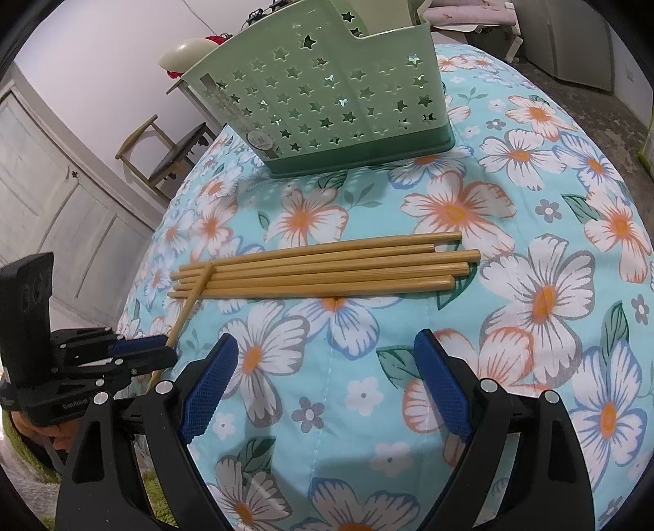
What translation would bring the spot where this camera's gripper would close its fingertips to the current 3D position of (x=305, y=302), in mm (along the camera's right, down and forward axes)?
(-11, -18, 14)

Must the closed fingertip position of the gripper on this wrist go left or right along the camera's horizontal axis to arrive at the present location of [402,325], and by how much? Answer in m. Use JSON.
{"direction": "right", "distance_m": 0.036}

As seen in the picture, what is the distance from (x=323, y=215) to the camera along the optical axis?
17.2cm

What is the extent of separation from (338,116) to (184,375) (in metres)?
0.18

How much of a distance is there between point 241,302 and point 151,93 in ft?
6.36

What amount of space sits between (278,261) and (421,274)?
0.296 ft

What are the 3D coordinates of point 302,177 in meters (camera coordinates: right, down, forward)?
(-0.018, -0.080, 0.207)

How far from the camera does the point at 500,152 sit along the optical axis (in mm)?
130

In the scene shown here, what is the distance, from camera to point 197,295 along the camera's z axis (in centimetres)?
18.6

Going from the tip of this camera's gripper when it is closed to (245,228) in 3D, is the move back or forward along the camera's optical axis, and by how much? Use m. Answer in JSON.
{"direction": "forward", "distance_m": 0.073}

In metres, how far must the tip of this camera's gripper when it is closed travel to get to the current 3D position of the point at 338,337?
0.008

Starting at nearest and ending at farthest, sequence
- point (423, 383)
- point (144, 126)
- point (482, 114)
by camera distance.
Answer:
point (423, 383), point (482, 114), point (144, 126)

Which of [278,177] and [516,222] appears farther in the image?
[278,177]

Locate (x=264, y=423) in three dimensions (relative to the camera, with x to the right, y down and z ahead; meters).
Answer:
(-0.032, 0.083, 0.116)

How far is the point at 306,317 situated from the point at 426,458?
96 millimetres

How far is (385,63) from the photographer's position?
0.11 m

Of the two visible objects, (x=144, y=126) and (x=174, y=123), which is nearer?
(x=144, y=126)

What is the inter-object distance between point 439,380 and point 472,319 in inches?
1.42

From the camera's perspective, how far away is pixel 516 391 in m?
0.07

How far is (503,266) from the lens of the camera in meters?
0.10

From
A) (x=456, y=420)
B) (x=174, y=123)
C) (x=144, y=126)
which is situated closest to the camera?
(x=456, y=420)

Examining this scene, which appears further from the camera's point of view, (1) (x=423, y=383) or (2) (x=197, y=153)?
(2) (x=197, y=153)

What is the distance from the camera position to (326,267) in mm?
144

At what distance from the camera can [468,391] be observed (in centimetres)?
6.6

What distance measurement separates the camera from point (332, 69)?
120 mm

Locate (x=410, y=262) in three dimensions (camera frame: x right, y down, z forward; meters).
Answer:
(0.045, -0.004, 0.125)

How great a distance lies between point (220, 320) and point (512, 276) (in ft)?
0.59
